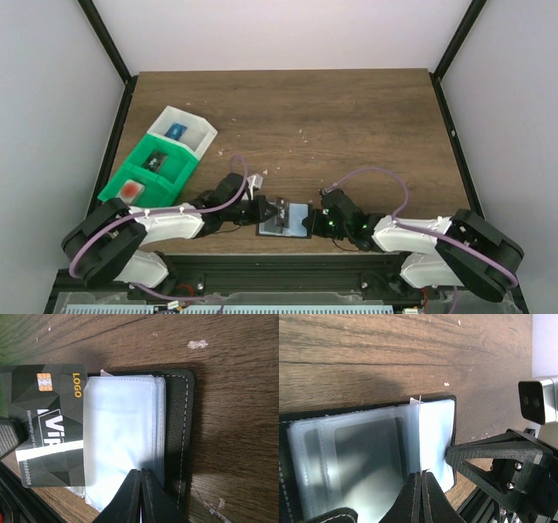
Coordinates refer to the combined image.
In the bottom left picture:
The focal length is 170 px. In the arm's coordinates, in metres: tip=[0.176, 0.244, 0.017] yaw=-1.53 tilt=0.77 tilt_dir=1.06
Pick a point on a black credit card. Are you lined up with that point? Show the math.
Black credit card: pixel (48, 414)
Spot straight below the gripper: (150, 475)
Error right in the picture ≈ -0.058 m
Error up in the picture ≈ 0.036 m
Picture right, in the arm's axes = (cos(yaw), sin(yaw)) = (cos(-1.53), sin(-1.53)) = (0.041, -0.999)
Picture up, in the arm's axes = (-sin(yaw), cos(yaw)) = (0.999, 0.041)
Move = error right × picture right + error up × picture up = -0.058 × (0.041, -0.999) + 0.036 × (0.999, 0.041) = (0.034, 0.059) m
New position = tip + move = (0.176, 0.244) + (0.034, 0.059) = (0.210, 0.303) m
Length of the move = √(0.034² + 0.059²) = 0.068 m
Lined up (within 0.02 m)? 0.068 ≥ 0.02, so no
